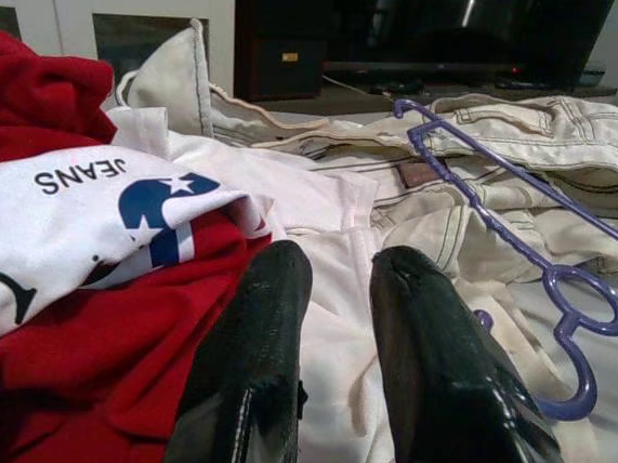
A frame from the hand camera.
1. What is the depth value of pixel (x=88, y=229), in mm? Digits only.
137
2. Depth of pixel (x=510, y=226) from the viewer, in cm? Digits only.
29.0
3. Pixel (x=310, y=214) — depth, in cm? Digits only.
27.7
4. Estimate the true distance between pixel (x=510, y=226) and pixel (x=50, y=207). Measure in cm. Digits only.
26.1
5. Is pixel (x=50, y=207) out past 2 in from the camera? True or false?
true
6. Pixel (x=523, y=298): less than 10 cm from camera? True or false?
false
